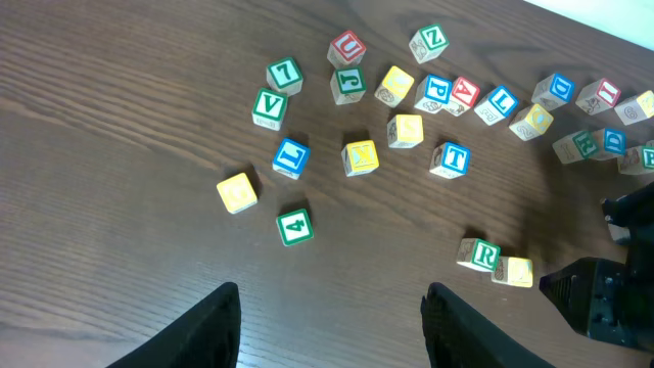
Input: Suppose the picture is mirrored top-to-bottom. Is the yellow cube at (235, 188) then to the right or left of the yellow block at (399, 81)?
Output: left
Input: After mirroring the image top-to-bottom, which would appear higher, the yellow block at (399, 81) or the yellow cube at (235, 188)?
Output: the yellow cube
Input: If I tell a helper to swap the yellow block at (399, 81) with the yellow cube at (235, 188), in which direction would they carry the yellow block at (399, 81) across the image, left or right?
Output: left
